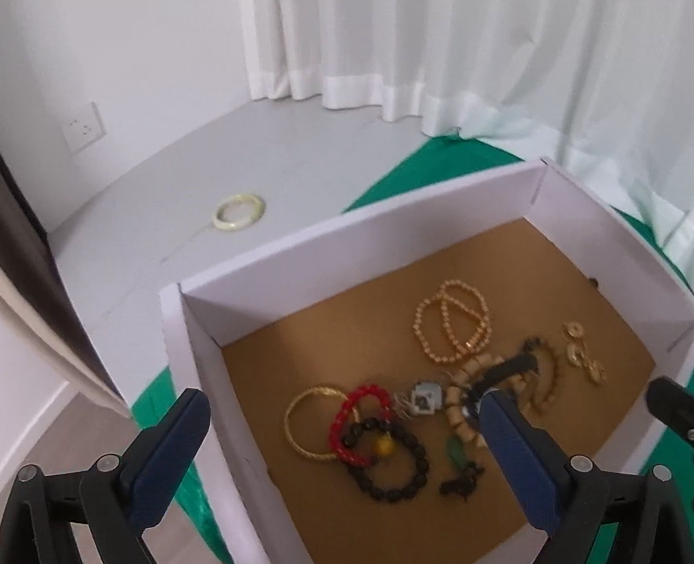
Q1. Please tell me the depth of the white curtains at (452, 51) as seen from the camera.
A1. About 484 mm

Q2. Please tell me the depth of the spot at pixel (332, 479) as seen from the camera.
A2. About 237 mm

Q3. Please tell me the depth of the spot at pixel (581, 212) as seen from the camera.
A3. About 344 mm

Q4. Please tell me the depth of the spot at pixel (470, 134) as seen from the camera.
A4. About 571 mm

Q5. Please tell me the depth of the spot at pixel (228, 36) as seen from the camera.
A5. About 642 mm

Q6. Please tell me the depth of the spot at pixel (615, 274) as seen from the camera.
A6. About 320 mm

